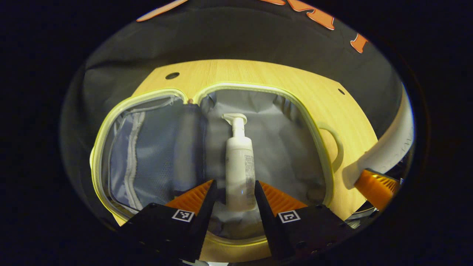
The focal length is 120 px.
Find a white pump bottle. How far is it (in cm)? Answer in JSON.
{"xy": [238, 157], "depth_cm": 15.8}
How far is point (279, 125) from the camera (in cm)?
23.5
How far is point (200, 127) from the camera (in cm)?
17.4
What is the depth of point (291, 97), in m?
0.225
